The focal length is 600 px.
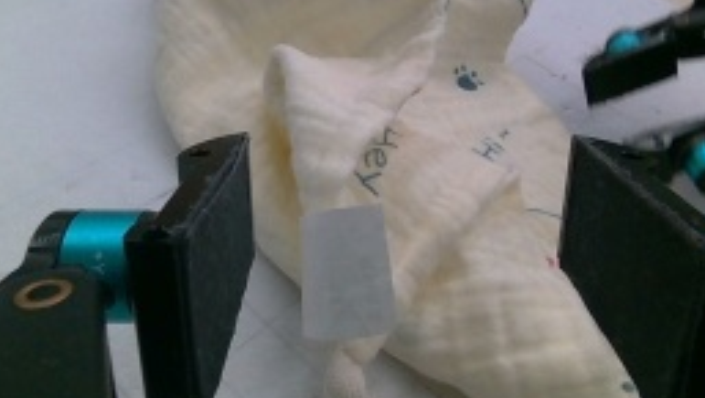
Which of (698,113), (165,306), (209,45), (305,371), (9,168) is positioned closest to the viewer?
(165,306)

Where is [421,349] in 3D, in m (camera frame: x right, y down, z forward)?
(0.018, 0.040, 0.163)

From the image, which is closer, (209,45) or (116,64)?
(209,45)

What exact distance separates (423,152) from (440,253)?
31mm

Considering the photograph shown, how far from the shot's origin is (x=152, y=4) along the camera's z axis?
0.875 feet

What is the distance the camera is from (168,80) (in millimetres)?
206

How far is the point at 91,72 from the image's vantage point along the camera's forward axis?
0.225 m

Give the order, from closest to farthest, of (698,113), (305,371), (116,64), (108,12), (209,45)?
(305,371) < (209,45) < (116,64) < (108,12) < (698,113)

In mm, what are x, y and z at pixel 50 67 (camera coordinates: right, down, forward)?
(-115, -50, 222)

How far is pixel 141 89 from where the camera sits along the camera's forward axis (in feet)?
0.740

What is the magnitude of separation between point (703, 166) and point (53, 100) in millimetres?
232

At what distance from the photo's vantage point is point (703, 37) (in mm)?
234

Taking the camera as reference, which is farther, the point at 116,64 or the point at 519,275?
the point at 116,64

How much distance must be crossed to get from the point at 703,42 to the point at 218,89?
0.633 feet

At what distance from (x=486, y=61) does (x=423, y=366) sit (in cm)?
17.1

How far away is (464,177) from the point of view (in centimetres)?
17.3

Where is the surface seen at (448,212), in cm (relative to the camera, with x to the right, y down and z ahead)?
(2.7, 0.4, 16.6)

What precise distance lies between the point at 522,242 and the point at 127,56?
0.555ft

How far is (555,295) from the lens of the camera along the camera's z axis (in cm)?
16.4

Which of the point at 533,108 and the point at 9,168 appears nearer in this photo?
the point at 9,168

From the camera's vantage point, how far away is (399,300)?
0.160 meters

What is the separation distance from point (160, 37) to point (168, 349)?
16.8cm

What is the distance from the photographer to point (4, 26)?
0.232 m
